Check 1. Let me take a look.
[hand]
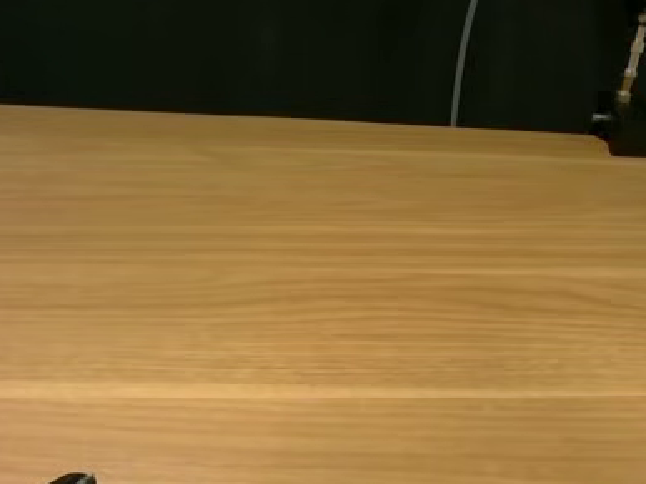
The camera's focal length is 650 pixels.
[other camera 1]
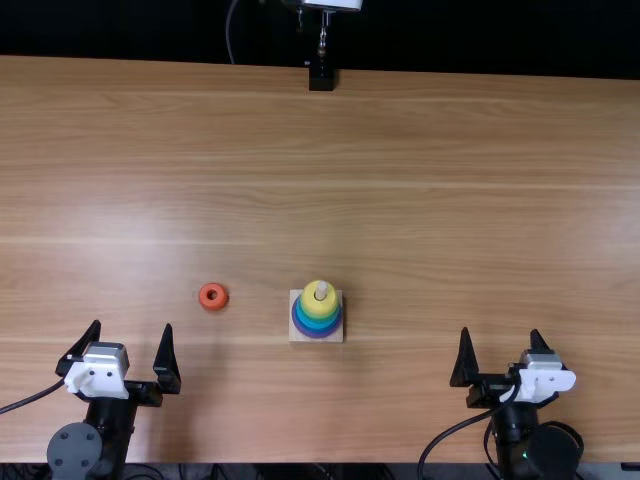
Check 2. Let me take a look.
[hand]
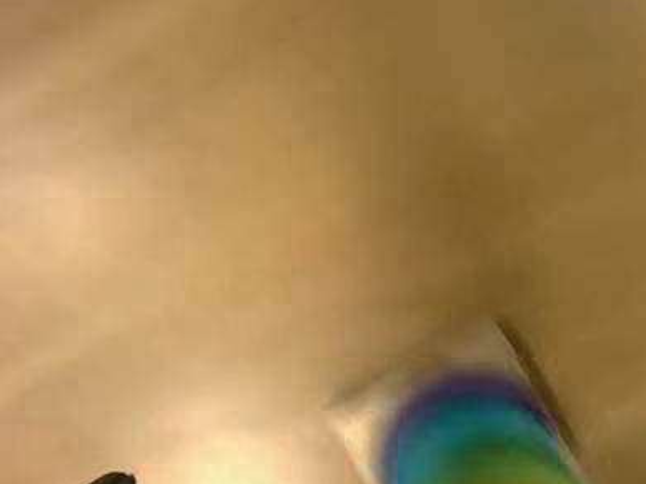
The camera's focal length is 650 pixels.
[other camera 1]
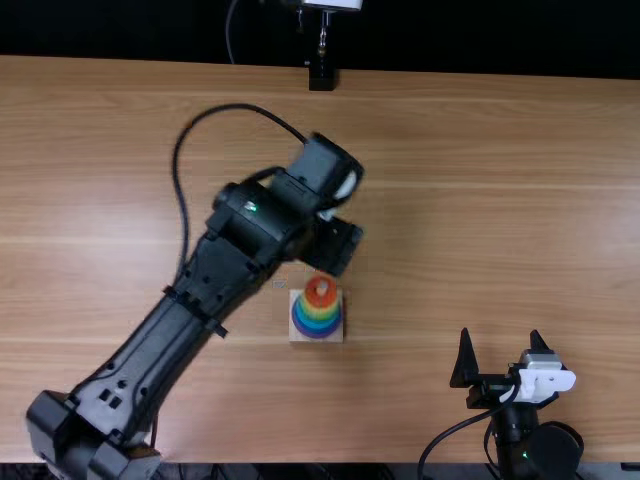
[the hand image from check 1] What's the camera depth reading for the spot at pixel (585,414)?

approximately 11.7 inches

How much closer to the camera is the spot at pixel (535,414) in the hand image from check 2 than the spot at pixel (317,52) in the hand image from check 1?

17.0 inches

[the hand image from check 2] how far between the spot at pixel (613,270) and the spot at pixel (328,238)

approximately 5.3 inches

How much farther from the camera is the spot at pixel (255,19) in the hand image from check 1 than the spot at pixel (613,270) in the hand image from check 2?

14.6 inches

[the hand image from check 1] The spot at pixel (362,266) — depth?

approximately 15.8 inches

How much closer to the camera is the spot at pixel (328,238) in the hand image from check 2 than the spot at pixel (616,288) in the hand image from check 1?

3.4 inches

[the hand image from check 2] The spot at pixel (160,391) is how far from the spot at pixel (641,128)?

approximately 10.0 inches

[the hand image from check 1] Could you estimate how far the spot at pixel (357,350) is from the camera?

approximately 13.2 inches

